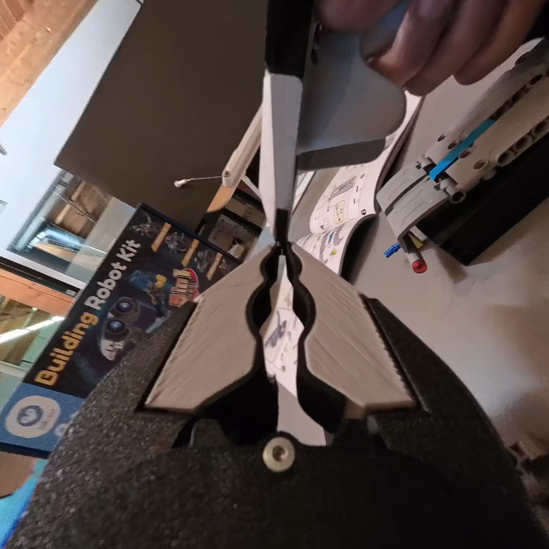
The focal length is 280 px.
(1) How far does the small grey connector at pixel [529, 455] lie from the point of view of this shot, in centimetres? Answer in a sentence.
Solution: The depth of the small grey connector at pixel [529, 455] is 9.4 cm.
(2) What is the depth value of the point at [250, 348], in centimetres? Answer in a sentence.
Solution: The estimated depth of the point at [250, 348] from the camera is 7.7 cm.
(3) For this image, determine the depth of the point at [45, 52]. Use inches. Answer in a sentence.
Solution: The camera is separated from the point at [45, 52] by 127.1 in.
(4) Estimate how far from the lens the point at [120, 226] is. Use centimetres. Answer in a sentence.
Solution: The camera is separated from the point at [120, 226] by 393.8 cm.
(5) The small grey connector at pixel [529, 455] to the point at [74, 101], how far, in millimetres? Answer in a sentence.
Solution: The actual distance between the small grey connector at pixel [529, 455] and the point at [74, 101] is close to 4567 mm.
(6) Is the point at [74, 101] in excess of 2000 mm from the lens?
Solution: Yep.
